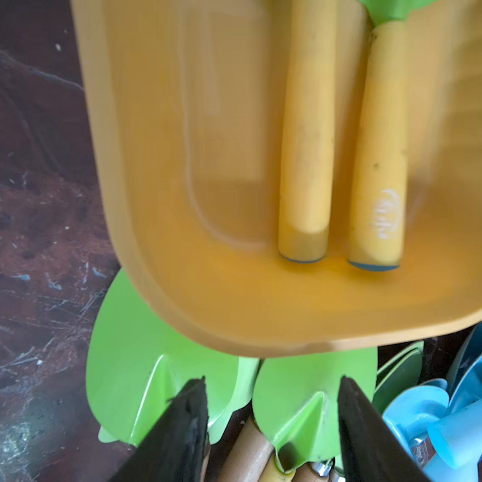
Q1. How far must I translate sideways so my jaws align with the yellow bin seen at x=262, y=317 (centimetres)? Format: JSON Positive means right.
A1. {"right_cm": -0.3}

Q2. Forward gap along the approach axis between gripper tips and the yellow bin seen at x=262, y=317 (centimetres)? Format: JSON
A2. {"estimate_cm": 1.7}

Q3. Based on the hand-eye camera, up or down to aim at the yellow bin seen at x=262, y=317? Format: JSON
A3. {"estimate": "up"}

